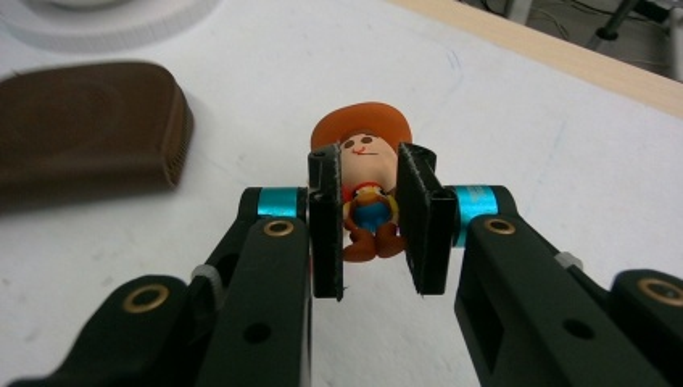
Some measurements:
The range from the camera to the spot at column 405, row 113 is 0.218 metres.
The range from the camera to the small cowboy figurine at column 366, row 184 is 0.117 metres.
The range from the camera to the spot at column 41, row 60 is 0.238 metres.
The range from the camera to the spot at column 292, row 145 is 0.202 metres.
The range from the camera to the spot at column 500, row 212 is 0.084 metres.
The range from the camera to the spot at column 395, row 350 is 0.144 metres.
